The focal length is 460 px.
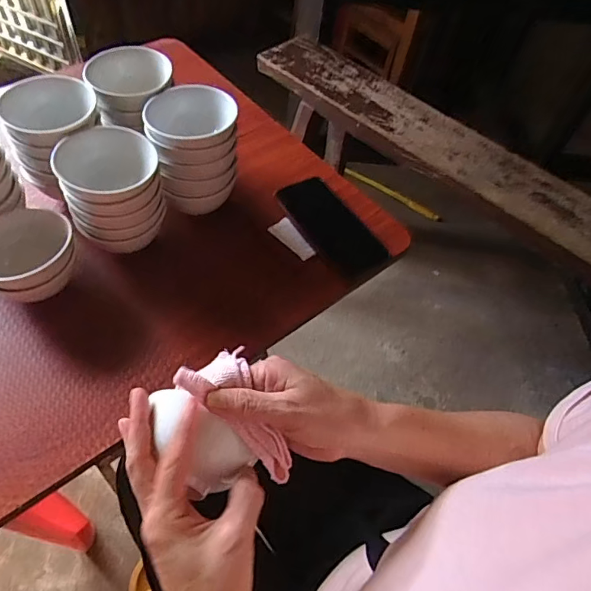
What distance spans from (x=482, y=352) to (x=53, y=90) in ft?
3.429

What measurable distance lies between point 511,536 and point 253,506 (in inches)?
5.99

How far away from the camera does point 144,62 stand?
533 millimetres

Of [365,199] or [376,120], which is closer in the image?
[365,199]

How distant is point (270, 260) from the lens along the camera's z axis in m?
0.546

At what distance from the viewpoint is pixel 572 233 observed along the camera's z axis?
669mm

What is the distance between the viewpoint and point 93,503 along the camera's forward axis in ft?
2.844

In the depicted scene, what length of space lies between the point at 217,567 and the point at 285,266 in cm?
33.6

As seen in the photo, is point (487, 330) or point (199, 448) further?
point (487, 330)

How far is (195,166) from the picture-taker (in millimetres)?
486

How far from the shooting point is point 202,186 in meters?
0.508

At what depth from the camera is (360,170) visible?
1415mm

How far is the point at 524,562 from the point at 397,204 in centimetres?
123.1

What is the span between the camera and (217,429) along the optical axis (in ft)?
1.063

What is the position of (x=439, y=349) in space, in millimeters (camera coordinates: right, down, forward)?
(351, 131, 1147)

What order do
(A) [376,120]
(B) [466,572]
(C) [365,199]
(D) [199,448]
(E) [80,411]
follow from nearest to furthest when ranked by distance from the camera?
(B) [466,572], (D) [199,448], (E) [80,411], (C) [365,199], (A) [376,120]

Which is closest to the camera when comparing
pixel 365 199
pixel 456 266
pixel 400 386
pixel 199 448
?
pixel 199 448

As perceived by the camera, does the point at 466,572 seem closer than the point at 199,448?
Yes

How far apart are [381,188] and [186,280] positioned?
1.029 meters

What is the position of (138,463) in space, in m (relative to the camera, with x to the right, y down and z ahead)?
(-0.108, 0.115, 0.312)

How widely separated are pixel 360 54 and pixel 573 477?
1518 mm

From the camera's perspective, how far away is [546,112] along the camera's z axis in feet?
4.686

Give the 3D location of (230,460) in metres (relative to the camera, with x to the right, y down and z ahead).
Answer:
(-0.048, 0.119, 0.330)
